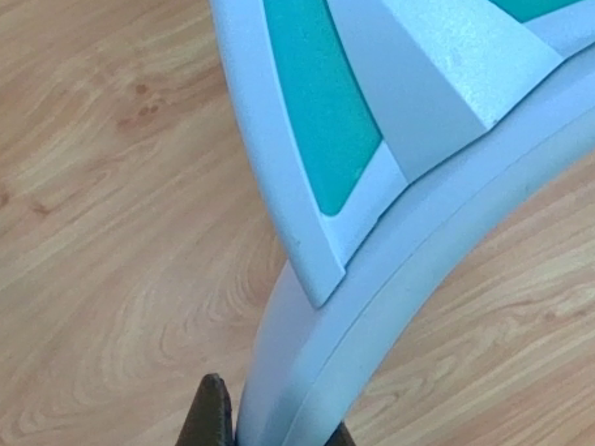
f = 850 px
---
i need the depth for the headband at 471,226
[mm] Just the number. 91
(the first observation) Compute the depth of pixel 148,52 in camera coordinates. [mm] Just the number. 419
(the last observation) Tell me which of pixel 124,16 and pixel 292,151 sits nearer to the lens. pixel 292,151
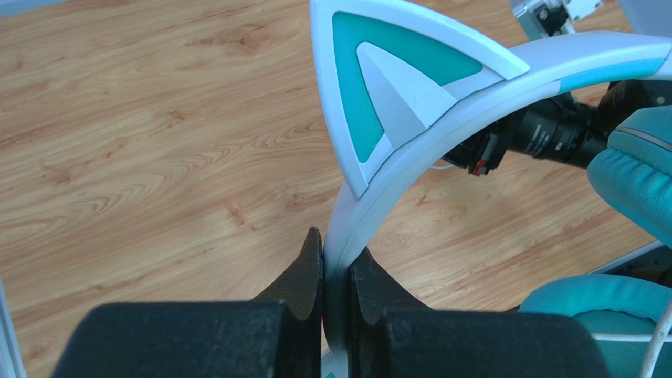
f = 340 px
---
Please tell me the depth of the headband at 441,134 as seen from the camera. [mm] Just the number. 86
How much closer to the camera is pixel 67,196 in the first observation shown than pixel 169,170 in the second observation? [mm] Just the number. 83
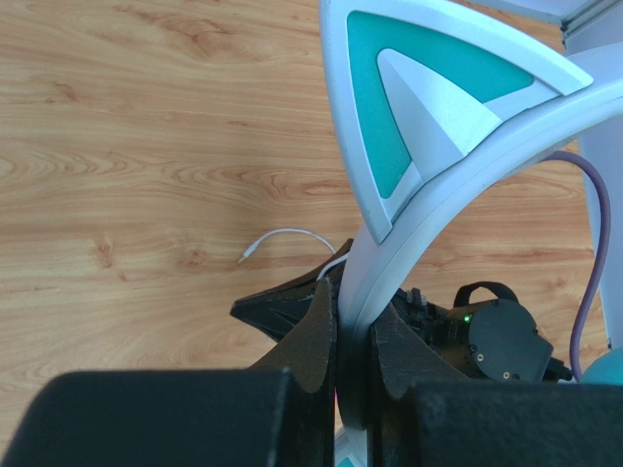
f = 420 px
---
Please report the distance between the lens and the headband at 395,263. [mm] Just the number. 95
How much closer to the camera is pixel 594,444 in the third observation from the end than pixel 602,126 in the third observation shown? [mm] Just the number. 295
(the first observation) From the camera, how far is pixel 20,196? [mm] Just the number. 423
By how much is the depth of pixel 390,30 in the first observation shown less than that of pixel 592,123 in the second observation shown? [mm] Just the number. 195
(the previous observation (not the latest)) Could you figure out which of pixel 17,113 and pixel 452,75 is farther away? pixel 17,113
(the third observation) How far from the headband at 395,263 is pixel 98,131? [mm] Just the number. 485
